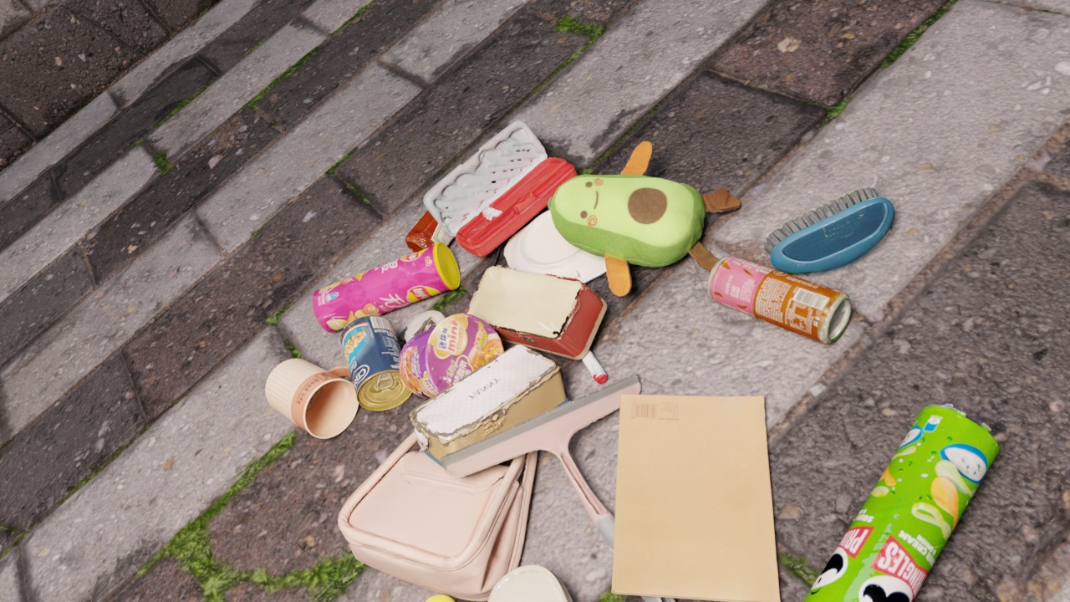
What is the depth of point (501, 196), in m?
1.074
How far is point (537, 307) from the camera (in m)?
0.916
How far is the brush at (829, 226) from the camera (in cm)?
85.9
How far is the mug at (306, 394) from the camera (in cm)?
104.6
